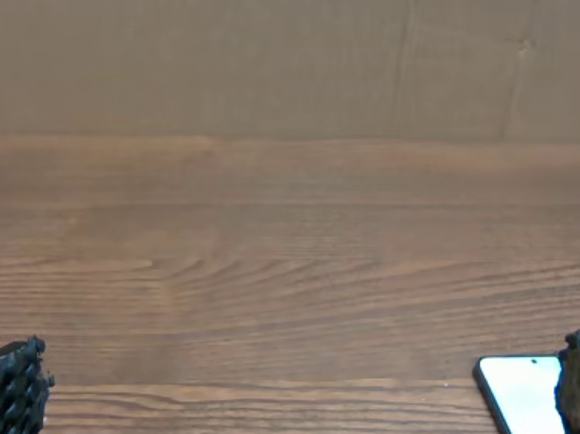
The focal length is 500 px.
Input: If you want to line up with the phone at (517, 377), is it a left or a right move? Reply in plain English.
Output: With the gripper as reference, the phone at (517, 377) sits to the right.
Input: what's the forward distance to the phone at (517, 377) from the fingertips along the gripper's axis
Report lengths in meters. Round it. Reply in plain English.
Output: Along the gripper's pointing direction, the phone at (517, 377) lies ahead of the fingertips by 0.15 meters.
